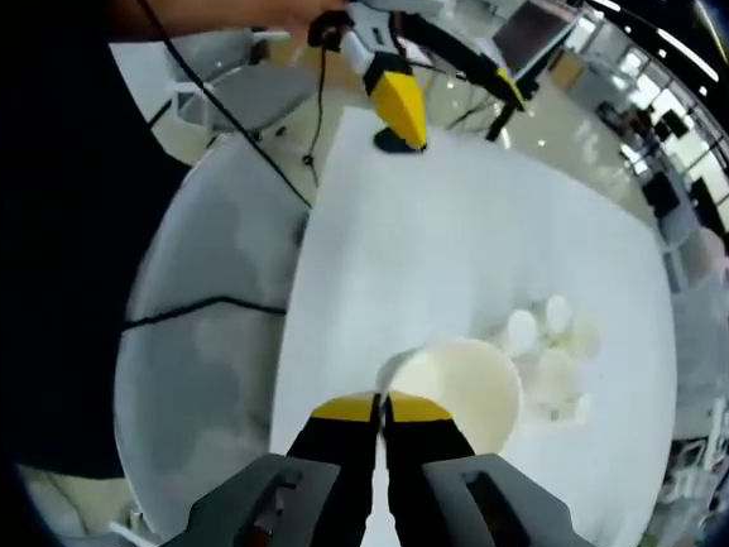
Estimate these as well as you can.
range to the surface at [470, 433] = 10.2 centimeters
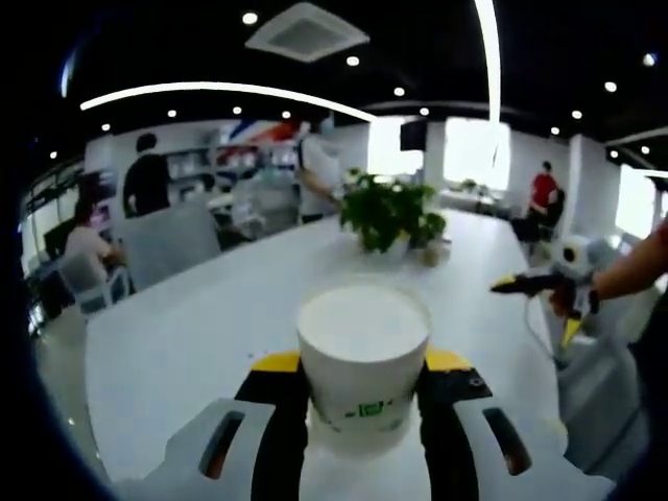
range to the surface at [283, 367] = 8.6 centimeters
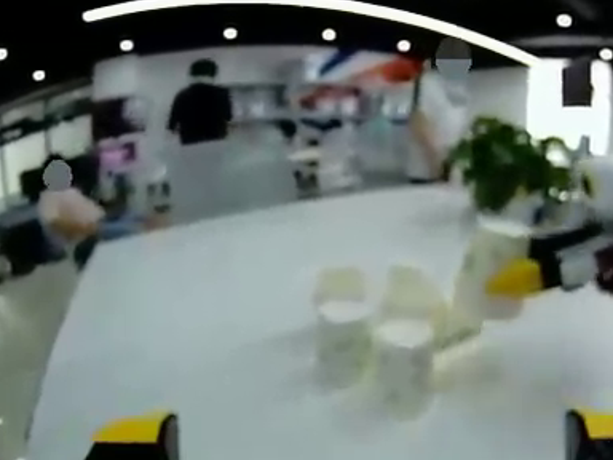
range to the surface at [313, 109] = 522.2 centimeters
